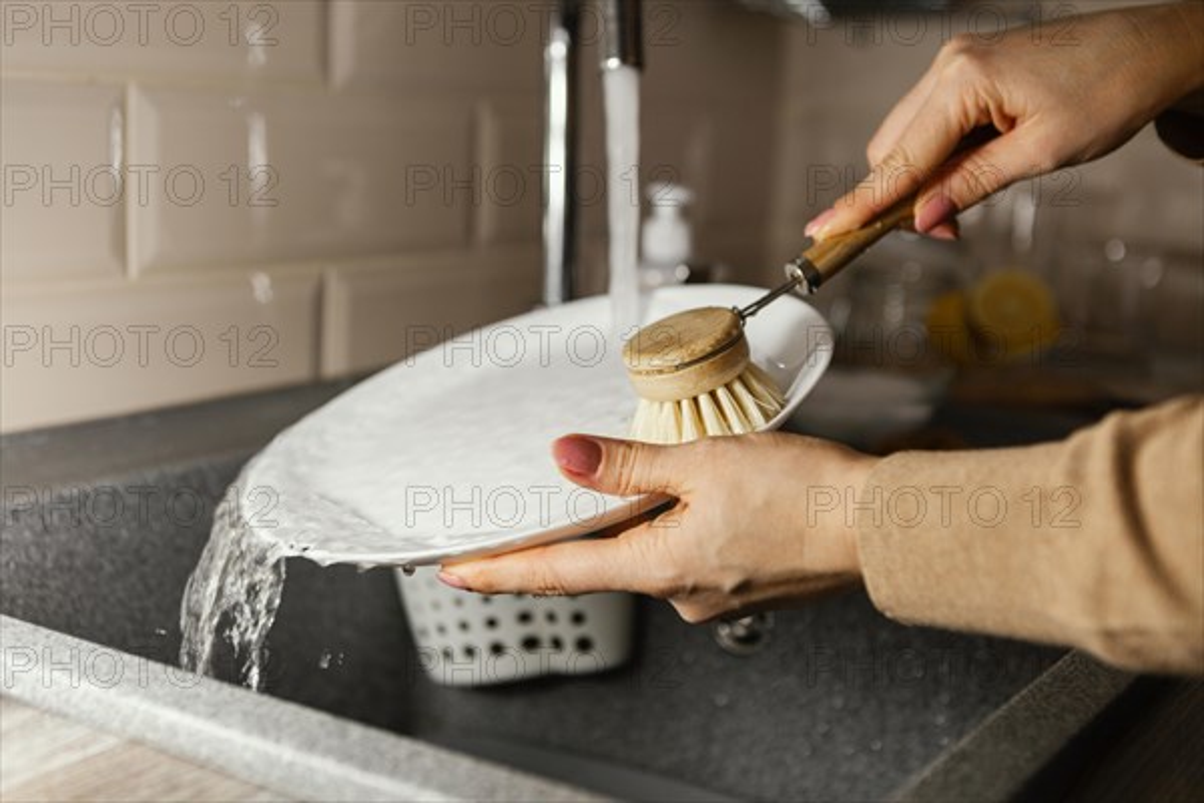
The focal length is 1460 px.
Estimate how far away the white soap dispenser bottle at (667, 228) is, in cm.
106.2
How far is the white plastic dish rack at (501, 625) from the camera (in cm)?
88.4
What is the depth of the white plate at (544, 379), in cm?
69.1
